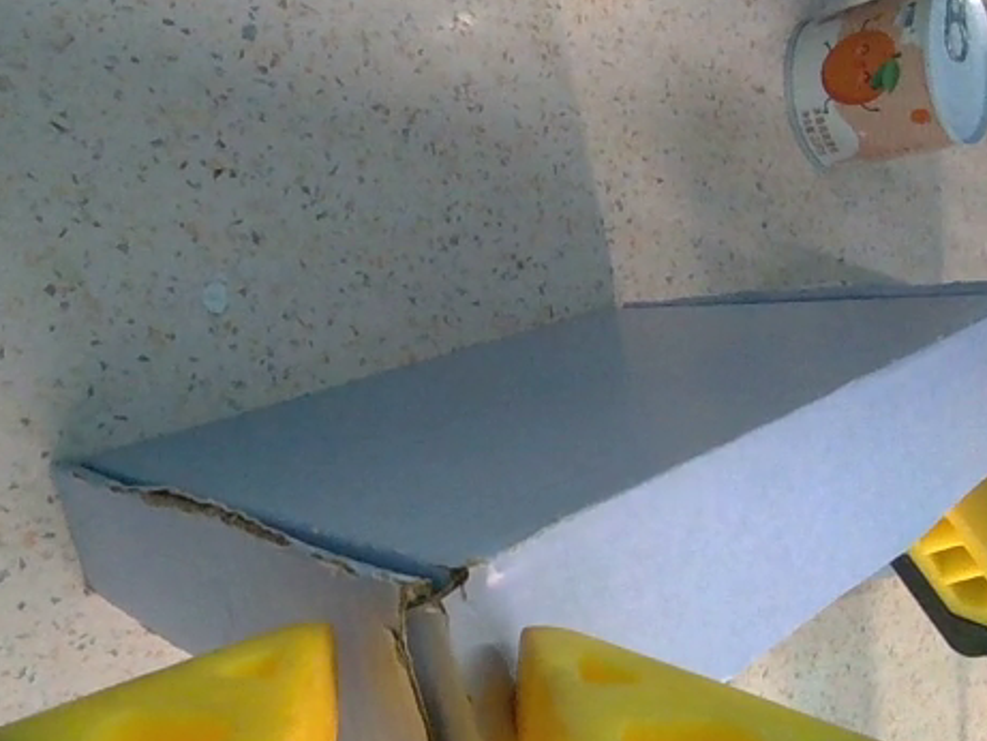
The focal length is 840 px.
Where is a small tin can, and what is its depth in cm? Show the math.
Position in the image: (889, 76)
Edges: (876, 0), (905, 153)
Apparent size = sqrt((905 - 876)^2 + (153 - 0)^2) = 156 px
Real size: about 6.8 cm
Distance = focal length * real size / apparent size = 840 * 6.8 / 156 = 36.6 cm
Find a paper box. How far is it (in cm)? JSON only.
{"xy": [664, 482], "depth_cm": 11.1}
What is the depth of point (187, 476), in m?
0.152
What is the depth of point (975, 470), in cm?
17.2
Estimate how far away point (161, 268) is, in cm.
20.4
